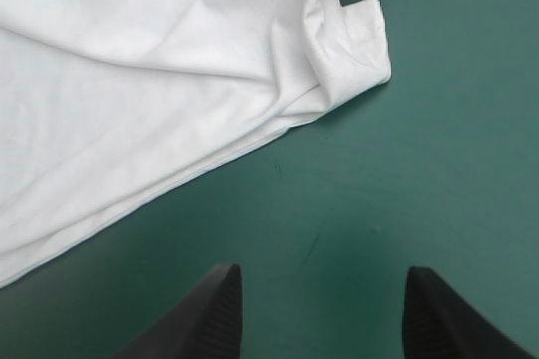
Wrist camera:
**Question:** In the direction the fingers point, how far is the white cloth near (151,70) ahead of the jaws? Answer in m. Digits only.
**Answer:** 0.243

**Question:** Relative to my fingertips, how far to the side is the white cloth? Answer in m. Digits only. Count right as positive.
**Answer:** -0.118

